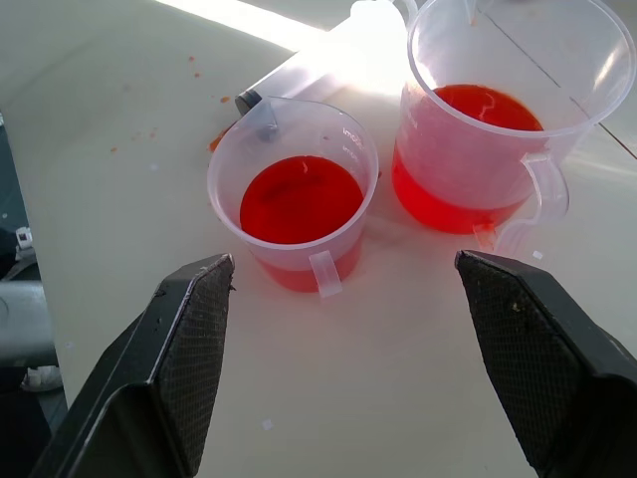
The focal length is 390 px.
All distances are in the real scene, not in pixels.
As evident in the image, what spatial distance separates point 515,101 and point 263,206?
0.158m

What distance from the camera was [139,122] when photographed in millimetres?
295

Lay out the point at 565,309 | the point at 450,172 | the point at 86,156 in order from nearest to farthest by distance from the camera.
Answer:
the point at 565,309
the point at 450,172
the point at 86,156

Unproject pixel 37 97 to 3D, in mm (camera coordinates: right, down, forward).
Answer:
(-226, -113, 314)

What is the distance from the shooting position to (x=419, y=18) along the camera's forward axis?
18.2 centimetres

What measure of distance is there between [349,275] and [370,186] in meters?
0.076

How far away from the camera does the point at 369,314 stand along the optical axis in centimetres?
22.5

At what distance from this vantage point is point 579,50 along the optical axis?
0.613ft

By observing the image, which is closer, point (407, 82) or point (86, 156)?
point (407, 82)

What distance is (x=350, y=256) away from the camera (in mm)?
220

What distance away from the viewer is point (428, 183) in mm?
215

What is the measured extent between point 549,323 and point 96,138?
0.319m

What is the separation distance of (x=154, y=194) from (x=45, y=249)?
0.081 m

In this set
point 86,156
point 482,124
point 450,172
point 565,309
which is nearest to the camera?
point 565,309

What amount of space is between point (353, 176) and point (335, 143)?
0.020 meters

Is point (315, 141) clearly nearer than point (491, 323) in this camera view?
No

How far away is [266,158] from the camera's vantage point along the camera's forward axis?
0.217 metres

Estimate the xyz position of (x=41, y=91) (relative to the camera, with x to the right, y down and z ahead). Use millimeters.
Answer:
(-225, -119, 316)

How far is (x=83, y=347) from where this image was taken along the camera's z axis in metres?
0.234

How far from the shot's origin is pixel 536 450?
0.221 ft

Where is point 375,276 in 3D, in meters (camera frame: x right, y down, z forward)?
(0.036, 0.024, 0.236)
